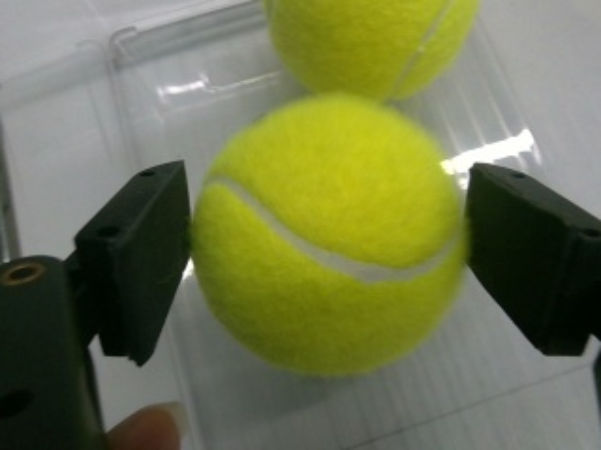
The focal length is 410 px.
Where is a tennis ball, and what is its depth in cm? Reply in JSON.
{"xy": [369, 47], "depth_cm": 11.3}
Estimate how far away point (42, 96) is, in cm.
16.8
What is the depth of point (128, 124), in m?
0.164
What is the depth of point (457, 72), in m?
0.163
